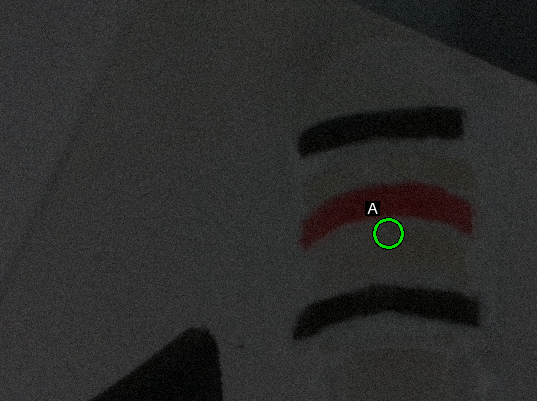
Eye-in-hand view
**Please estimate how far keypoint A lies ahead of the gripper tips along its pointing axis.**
Approximately 0.047 m.

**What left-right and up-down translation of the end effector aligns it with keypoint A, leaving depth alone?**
Left 0.000 m, up 0.012 m.

